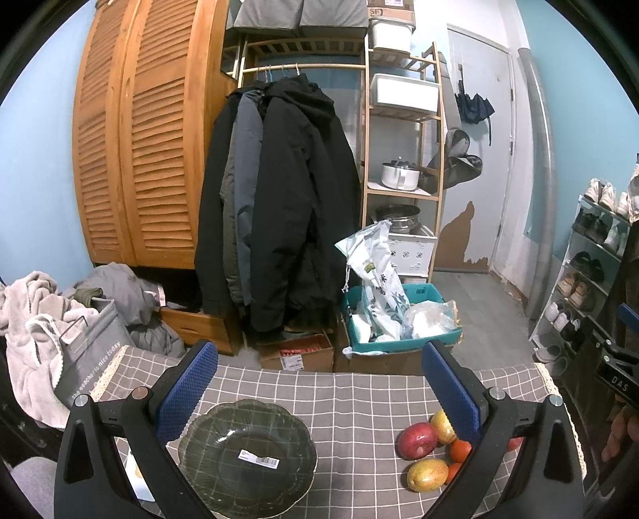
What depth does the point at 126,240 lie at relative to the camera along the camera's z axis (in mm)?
752

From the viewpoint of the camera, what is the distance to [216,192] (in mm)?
625

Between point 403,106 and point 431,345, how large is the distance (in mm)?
828

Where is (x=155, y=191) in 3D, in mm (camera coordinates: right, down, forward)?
(-553, -267, 671)

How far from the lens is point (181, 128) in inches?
22.61

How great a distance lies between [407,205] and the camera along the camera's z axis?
3.322 ft

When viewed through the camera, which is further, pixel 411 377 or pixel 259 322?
pixel 259 322

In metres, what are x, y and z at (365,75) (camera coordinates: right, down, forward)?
(0.172, -0.700, 0.669)

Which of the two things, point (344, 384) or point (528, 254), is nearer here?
point (344, 384)

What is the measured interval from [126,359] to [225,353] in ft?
1.76

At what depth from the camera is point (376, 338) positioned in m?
0.71

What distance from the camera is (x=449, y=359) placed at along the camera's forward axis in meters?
0.08

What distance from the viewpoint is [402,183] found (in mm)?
818

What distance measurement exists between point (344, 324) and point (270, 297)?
242 millimetres

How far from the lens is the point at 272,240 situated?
0.61 metres

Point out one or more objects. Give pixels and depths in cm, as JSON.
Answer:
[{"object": "plate", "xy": [248, 457], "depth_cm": 33.3}]

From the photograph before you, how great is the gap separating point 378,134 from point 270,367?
3.509 ft

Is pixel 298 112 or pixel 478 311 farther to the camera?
pixel 478 311
